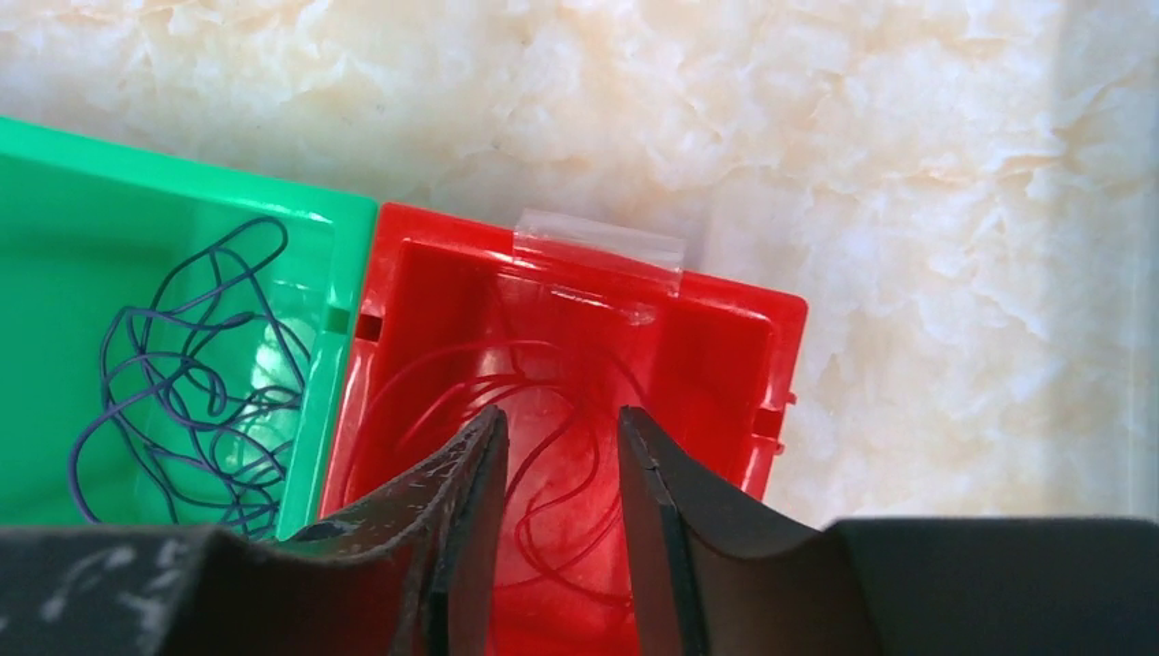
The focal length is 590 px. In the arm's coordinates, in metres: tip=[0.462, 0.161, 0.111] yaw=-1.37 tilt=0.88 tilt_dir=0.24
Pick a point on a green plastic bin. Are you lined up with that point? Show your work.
Green plastic bin: at (114, 211)
Going straight down, the gripper lands at: (580, 385)
Gap right in the picture: about -0.161 m
Gap up in the picture: about 0.063 m
Picture right, in the arm's axes = (cos(yaw), sin(yaw)) = (cos(-1.37), sin(-1.37)) = (0.199, -0.980)
Picture up, in the arm's axes = (-sin(yaw), cos(yaw)) = (0.980, 0.199)
Move = gap right * picture right + gap up * picture up = -0.161 * (0.199, -0.980) + 0.063 * (0.980, 0.199) = (0.030, 0.170) m
New position = tip + move = (0.462, 0.161) + (0.030, 0.170) = (0.492, 0.331) m
Length of the move = sqrt(0.030^2 + 0.170^2) = 0.173 m
Lined up (within 0.02 m)? 0.173 >= 0.02, so no
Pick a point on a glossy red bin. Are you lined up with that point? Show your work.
Glossy red bin: at (492, 301)
Going straight down, the gripper lands at: (580, 385)
Gap right in the picture: about -0.034 m
Gap up in the picture: about 0.033 m
Picture right, in the arm's axes = (cos(yaw), sin(yaw)) = (cos(-1.37), sin(-1.37)) = (0.199, -0.980)
Picture up, in the arm's axes = (-sin(yaw), cos(yaw)) = (0.980, 0.199)
Move = gap right * picture right + gap up * picture up = -0.034 * (0.199, -0.980) + 0.033 * (0.980, 0.199) = (0.026, 0.040) m
New position = tip + move = (0.462, 0.161) + (0.026, 0.040) = (0.488, 0.201) m
Length of the move = sqrt(0.026^2 + 0.040^2) = 0.048 m
Lined up (within 0.02 m)? 0.048 >= 0.02, so no
